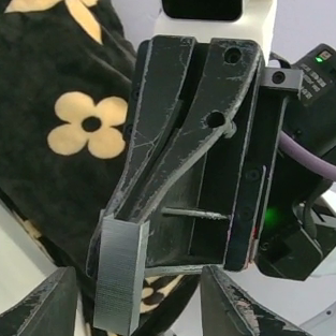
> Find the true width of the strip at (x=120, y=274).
15 mm.
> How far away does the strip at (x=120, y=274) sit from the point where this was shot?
144 mm.
